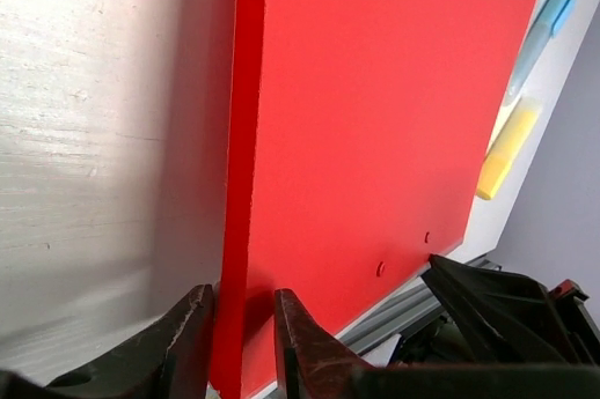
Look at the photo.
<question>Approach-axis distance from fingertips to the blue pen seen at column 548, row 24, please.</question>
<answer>12.1 inches.</answer>
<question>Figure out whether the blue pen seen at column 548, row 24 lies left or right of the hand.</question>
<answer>Right.</answer>
